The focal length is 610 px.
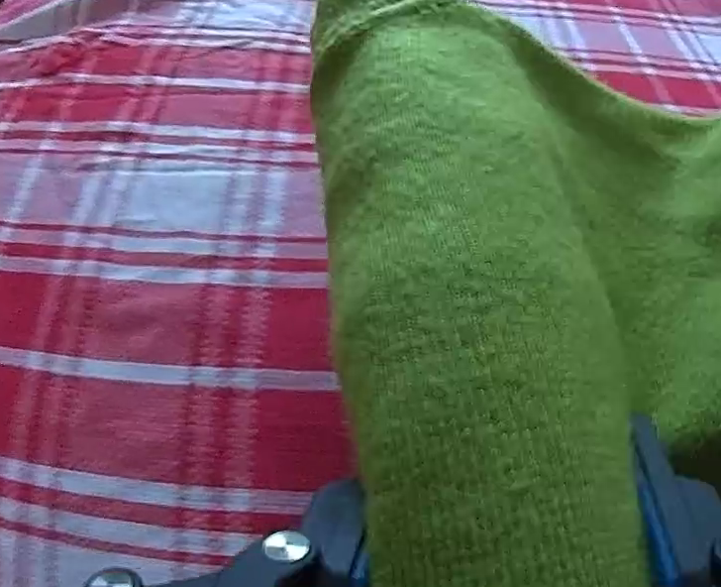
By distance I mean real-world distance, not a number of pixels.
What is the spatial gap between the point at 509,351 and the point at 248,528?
0.371ft

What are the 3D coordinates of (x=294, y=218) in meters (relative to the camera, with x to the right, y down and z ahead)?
(-0.027, -0.029, 0.242)

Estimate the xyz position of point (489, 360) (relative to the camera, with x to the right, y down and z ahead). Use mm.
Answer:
(19, 10, 90)

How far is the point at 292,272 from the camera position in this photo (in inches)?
8.83

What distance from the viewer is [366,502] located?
8.8cm

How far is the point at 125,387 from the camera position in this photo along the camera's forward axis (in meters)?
0.195

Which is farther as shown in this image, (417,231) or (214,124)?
(214,124)

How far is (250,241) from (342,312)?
0.443 ft

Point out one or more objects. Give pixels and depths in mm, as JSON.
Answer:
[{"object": "green knitted garment", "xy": [534, 246], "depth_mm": 104}]

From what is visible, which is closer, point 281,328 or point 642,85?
point 281,328

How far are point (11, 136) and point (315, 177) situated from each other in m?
0.176

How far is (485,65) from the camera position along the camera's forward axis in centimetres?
14.2

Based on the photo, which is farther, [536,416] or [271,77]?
[271,77]

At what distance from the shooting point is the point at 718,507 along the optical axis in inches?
3.07

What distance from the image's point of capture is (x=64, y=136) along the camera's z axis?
0.908ft

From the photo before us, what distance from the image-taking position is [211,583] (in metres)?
0.081

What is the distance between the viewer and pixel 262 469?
17.9 centimetres

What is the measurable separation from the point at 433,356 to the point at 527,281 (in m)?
0.022
